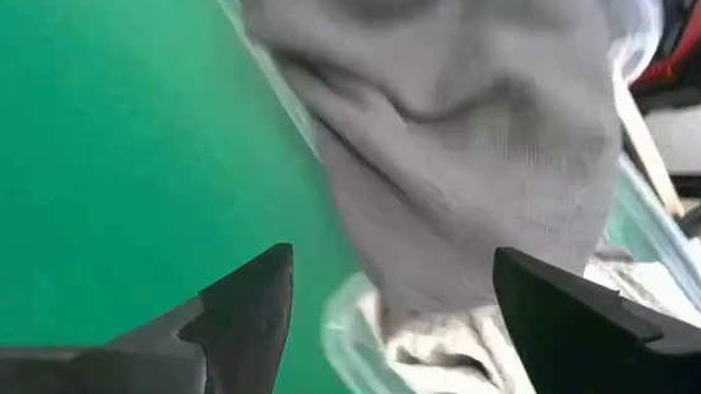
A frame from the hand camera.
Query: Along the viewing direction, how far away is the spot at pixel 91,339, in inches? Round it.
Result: 15 in
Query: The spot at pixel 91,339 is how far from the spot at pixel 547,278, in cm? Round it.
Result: 42 cm
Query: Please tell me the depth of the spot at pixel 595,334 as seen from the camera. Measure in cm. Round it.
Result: 7 cm
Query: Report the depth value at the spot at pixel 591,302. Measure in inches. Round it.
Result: 3 in
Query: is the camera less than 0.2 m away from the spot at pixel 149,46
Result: no
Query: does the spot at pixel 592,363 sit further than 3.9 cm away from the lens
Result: yes
